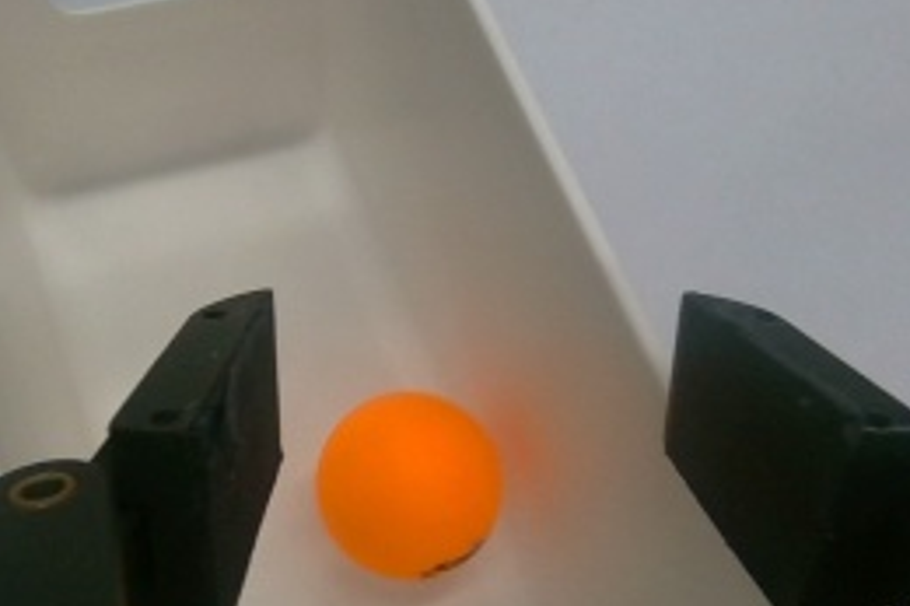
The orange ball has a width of 0.042 metres.
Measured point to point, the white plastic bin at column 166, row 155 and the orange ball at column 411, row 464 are 0.112 metres apart.
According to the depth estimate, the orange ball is 0.166 metres from the camera.
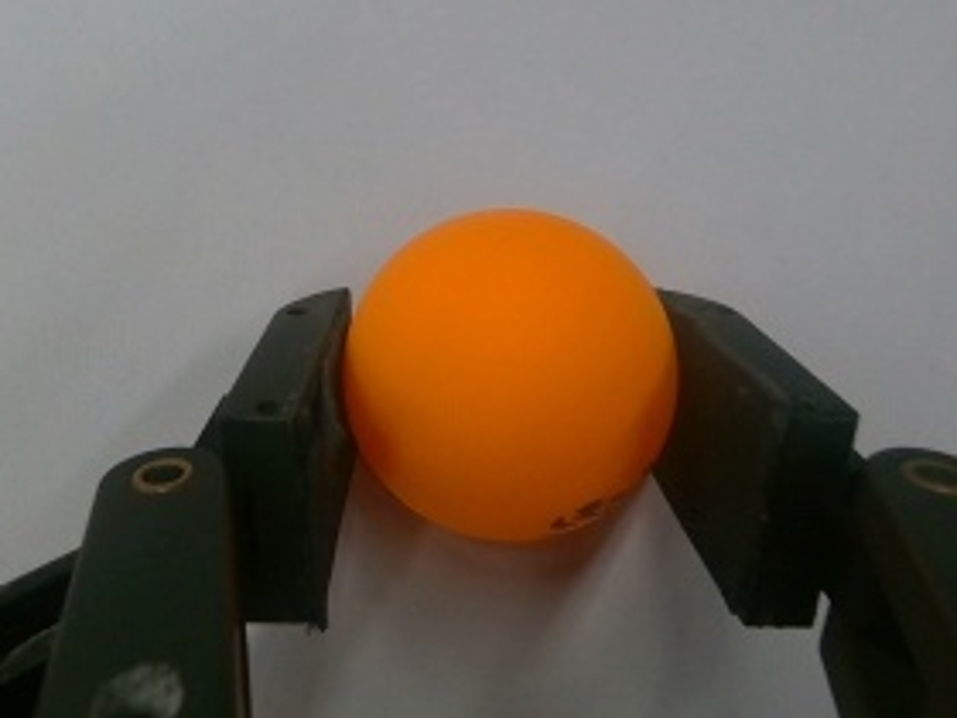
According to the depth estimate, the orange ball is 0.081 metres from the camera.
